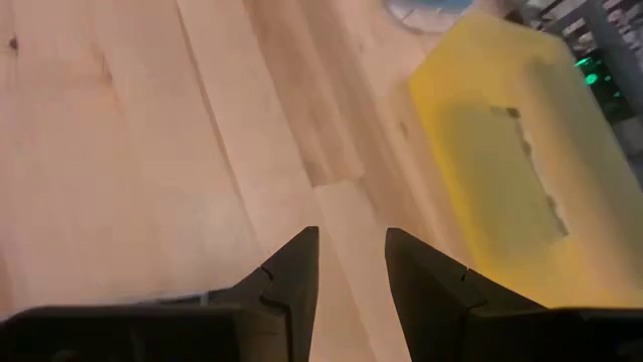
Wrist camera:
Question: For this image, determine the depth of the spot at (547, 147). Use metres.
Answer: 0.363 m.

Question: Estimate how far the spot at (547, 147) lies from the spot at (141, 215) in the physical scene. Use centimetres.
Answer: 40.2 cm.

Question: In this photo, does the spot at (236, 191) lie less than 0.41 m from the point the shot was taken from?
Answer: Yes.

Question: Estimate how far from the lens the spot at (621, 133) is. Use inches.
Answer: 101.0 in.

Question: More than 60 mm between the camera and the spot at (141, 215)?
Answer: Yes.

